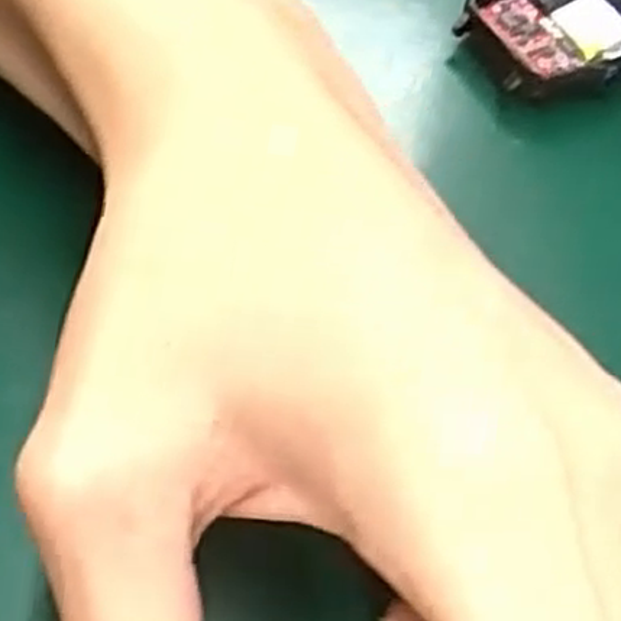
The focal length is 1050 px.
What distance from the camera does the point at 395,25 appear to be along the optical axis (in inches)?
11.34

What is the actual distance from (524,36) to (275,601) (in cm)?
15.9

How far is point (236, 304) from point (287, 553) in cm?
5.2

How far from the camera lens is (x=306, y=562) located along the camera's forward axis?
0.18 metres

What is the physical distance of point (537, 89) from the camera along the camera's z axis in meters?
0.26

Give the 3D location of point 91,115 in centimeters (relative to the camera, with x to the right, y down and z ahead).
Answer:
(-3.7, -3.3, 18.4)

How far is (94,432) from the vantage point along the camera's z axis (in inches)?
5.87

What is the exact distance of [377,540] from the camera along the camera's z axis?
133 mm

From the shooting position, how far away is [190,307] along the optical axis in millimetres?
154

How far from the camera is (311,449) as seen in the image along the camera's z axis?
14.0 cm

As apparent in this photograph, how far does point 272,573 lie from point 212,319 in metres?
0.06

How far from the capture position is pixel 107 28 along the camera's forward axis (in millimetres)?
183

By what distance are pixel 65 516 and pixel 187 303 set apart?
3.5cm

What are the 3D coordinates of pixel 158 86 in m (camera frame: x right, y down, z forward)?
(-0.025, -0.036, 0.176)

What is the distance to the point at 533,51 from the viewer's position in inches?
10.48

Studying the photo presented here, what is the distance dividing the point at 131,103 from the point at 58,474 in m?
0.06

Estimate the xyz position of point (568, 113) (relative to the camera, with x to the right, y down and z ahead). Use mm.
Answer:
(64, -49, 265)

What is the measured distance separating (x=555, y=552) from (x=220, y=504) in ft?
0.17
